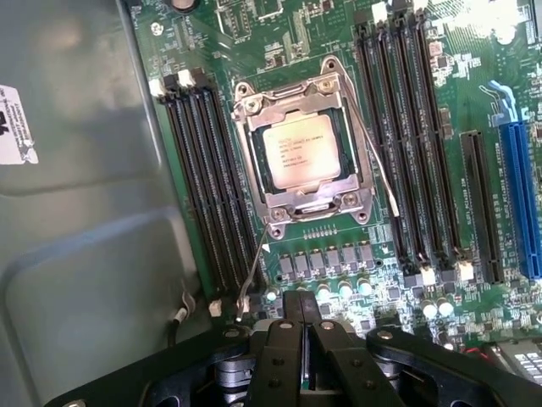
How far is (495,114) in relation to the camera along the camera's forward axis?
185 mm

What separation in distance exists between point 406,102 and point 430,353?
144 millimetres

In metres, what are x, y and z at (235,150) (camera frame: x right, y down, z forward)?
(-0.023, -0.037, 0.218)

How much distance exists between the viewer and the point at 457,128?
0.190m

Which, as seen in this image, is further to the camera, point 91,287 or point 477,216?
point 477,216

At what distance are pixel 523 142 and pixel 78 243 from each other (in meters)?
0.228

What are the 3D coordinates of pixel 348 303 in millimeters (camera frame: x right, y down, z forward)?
(52, 64, 220)

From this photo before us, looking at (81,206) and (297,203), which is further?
(297,203)

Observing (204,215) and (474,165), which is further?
(204,215)

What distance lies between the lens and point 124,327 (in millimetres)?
169

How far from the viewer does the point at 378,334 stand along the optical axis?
10.4 centimetres

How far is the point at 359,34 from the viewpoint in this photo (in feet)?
0.588

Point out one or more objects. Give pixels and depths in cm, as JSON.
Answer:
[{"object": "cpu cover", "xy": [292, 92], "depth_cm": 19.8}]

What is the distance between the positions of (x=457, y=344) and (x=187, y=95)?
0.234 m

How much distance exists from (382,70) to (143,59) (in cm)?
15.2

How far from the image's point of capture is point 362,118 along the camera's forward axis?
193 mm

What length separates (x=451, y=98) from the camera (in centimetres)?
18.8

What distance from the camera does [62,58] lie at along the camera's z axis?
0.514ft
